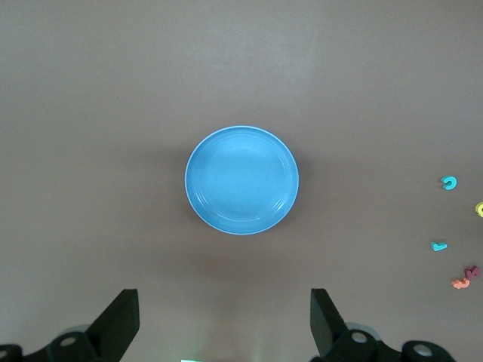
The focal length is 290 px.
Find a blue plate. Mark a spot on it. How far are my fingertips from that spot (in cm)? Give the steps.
Where the fingertips would meet: pixel (225, 294), depth ≈ 16.4 cm
Blue plate: pixel (242, 173), depth ≈ 52.4 cm
Forward = object depth − fingertip depth = 52.4 − 16.4 = 36.0 cm
Right of the fingertips ≈ 0.8 cm
Down from the fingertips ≈ -8.2 cm
Distance = √(forward² + right² + down²) = √(36.0² + 0.8² + (-8.2)²) = 36.9 cm
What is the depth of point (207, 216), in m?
0.54
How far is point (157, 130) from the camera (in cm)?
50.9
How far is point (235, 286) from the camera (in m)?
0.59
